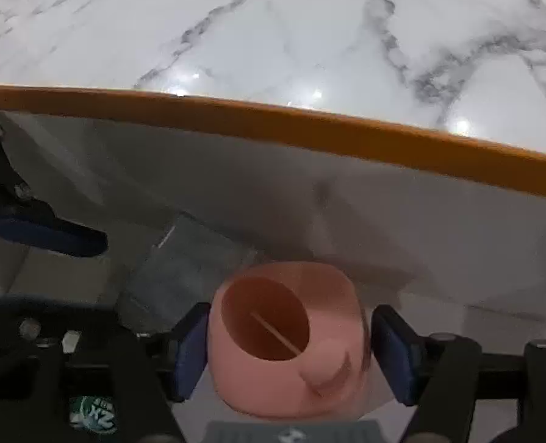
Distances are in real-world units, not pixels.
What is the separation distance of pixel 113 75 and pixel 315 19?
168 mm

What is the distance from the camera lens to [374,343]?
128mm

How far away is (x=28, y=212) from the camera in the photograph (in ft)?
0.515

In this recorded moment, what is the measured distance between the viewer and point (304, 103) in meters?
0.286

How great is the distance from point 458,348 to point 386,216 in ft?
0.222

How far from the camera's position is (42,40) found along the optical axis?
1.345 ft

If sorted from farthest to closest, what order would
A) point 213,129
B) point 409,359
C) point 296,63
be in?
point 296,63 → point 213,129 → point 409,359

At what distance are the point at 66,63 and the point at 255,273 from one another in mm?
338

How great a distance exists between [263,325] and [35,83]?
0.355 metres

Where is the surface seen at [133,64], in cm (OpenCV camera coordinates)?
(-11.5, -12.7, 34.6)

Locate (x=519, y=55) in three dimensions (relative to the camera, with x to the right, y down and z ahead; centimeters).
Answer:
(17.3, -11.7, 27.4)

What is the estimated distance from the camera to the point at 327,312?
121 millimetres

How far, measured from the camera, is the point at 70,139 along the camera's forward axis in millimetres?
185

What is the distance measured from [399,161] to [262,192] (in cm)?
5.9

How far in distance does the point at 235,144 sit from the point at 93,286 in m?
0.137

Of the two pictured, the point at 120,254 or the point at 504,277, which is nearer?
the point at 504,277

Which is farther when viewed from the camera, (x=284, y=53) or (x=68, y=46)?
(x=68, y=46)

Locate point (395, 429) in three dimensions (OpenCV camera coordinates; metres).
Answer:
(0.052, 0.091, 0.180)

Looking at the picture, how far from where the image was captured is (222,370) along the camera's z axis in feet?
0.392

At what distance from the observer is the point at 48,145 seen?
19.9 cm

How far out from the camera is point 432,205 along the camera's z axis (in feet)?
0.457

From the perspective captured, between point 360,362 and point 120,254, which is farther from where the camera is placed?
point 120,254

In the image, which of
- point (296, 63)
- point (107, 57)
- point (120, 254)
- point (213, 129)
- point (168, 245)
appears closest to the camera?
point (213, 129)
